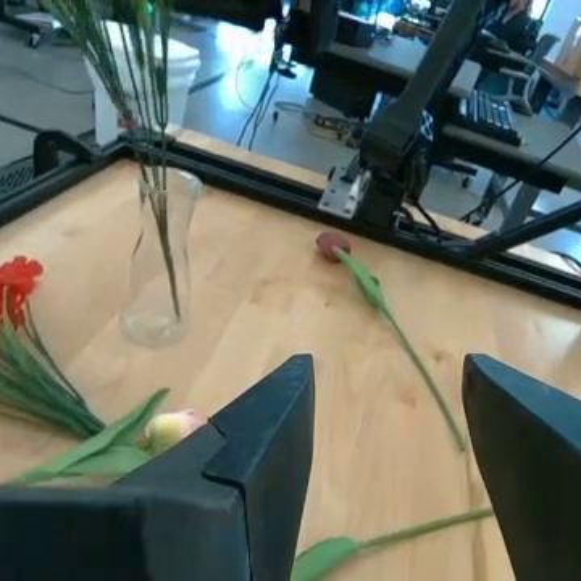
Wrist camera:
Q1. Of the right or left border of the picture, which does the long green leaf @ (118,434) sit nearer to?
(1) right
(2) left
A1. (2)

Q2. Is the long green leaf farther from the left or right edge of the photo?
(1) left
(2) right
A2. (2)

